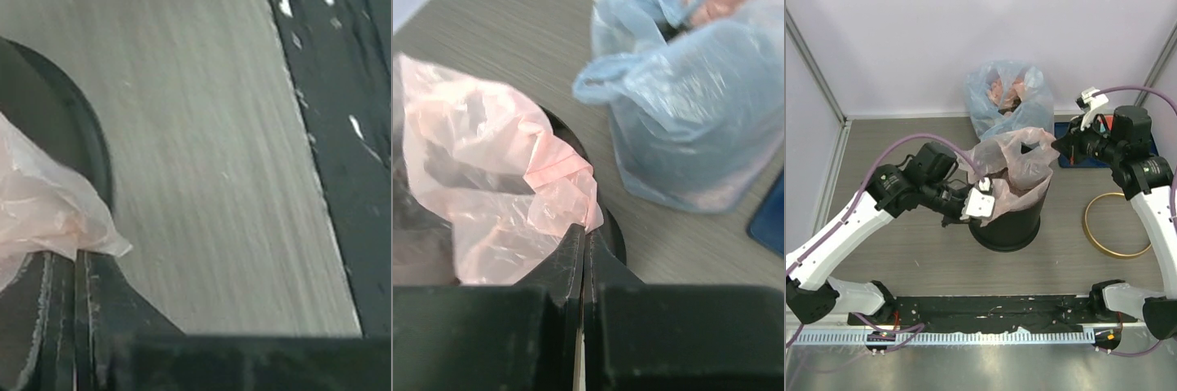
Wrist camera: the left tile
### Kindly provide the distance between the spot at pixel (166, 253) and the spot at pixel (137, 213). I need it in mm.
33

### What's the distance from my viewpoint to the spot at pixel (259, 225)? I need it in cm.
43.2

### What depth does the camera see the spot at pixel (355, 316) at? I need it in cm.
42.9

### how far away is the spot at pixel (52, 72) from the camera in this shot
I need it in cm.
42.8

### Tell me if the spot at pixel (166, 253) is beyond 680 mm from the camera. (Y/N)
N.

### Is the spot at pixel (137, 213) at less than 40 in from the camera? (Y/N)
Y.

